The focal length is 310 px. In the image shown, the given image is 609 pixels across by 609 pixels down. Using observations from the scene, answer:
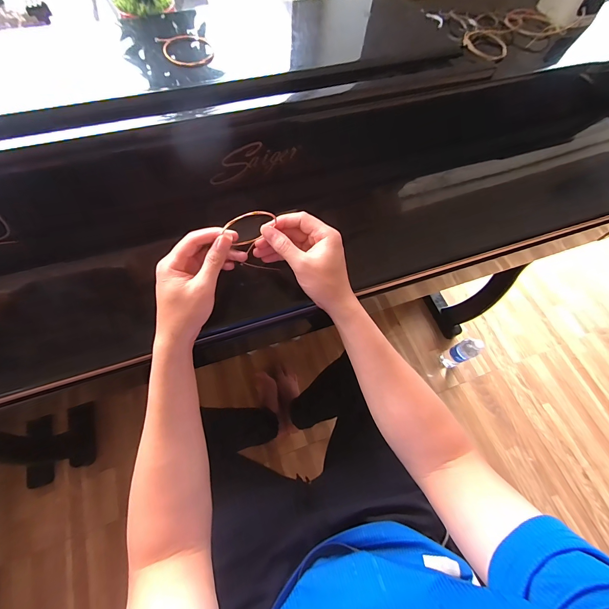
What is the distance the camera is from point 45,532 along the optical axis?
0.925 meters

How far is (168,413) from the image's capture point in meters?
0.330

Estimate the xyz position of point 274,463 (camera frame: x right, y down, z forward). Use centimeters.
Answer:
(-10.4, 52.5, 102.3)

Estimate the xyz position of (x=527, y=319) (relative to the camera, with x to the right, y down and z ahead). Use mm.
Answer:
(897, 57, 1267)

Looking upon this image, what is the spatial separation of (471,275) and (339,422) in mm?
1032

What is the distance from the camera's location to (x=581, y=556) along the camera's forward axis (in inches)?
10.12

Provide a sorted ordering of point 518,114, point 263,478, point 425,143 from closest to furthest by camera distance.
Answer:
point 263,478, point 518,114, point 425,143

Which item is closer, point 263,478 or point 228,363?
point 263,478

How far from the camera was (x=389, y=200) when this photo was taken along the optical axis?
49.61 inches

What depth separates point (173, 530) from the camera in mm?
325

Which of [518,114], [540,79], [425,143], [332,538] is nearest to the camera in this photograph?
[332,538]

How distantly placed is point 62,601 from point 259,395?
0.771m

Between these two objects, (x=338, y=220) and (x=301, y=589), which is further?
(x=338, y=220)

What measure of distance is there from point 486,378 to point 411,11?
44.49 inches

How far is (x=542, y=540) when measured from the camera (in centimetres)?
27.2

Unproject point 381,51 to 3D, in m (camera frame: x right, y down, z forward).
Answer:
(0.125, -0.418, 0.502)

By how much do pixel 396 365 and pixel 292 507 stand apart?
0.893 feet

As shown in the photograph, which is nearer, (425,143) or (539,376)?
(425,143)

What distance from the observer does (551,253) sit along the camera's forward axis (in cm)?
138.9

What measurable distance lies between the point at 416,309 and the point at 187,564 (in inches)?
44.63

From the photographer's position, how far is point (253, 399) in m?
1.125

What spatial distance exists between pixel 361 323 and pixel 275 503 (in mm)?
314

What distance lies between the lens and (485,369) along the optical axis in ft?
3.849
